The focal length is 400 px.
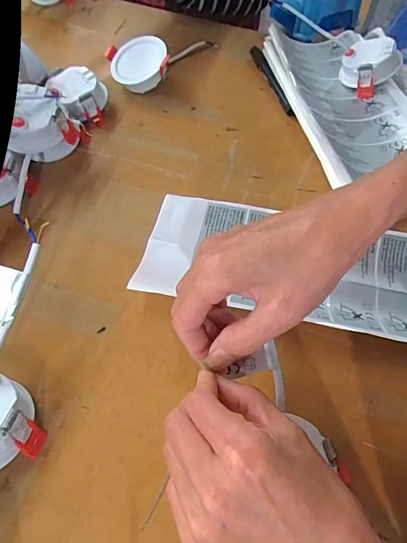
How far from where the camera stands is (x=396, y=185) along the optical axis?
0.219 metres

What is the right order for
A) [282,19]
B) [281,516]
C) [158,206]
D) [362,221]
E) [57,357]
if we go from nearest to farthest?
[281,516]
[362,221]
[57,357]
[158,206]
[282,19]

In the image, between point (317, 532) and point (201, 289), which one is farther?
point (201, 289)

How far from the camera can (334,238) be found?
208 mm

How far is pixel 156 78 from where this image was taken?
0.492 m

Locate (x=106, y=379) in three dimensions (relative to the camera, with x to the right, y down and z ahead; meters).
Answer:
(-0.073, 0.082, 0.305)

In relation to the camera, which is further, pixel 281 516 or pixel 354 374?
pixel 354 374

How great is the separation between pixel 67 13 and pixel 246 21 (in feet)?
1.116

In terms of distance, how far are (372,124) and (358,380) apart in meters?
0.306

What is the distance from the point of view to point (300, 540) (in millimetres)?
173

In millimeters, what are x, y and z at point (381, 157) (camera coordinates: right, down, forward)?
(194, -124, 440)

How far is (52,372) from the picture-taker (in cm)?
30.5

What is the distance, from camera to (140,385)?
0.304m

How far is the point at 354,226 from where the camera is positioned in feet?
0.686

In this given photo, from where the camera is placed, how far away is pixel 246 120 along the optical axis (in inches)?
19.30

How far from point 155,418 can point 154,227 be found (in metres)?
0.175

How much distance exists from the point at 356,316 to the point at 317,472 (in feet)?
0.586

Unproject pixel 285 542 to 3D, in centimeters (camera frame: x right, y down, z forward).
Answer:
(3.5, 11.6, 17.3)

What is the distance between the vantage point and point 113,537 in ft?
0.825

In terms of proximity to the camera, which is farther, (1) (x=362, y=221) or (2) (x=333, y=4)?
(2) (x=333, y=4)

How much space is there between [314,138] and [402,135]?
0.104 metres

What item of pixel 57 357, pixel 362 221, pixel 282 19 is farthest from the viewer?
pixel 282 19

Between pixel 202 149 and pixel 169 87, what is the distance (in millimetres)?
117
